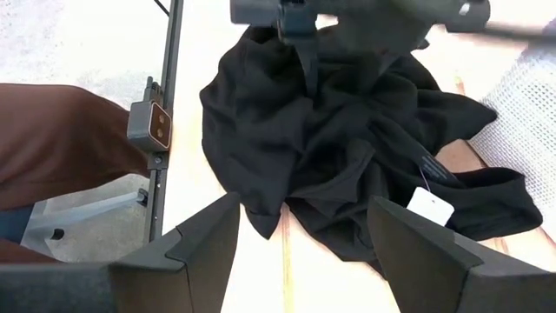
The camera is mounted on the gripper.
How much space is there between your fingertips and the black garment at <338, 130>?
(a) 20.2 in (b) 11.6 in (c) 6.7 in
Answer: c
